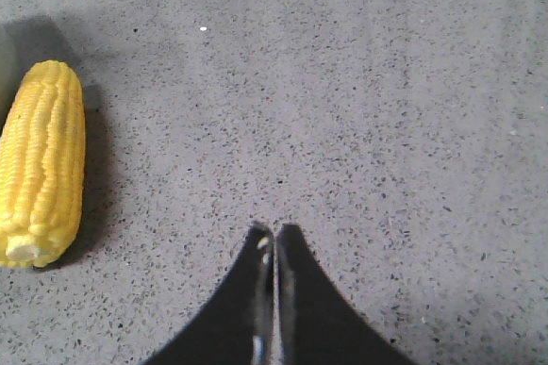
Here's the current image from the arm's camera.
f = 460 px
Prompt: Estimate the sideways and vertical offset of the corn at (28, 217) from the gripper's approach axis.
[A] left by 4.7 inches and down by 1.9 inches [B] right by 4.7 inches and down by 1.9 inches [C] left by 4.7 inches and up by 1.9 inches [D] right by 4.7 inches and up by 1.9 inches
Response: A

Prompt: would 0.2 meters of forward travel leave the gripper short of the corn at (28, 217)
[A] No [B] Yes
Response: A

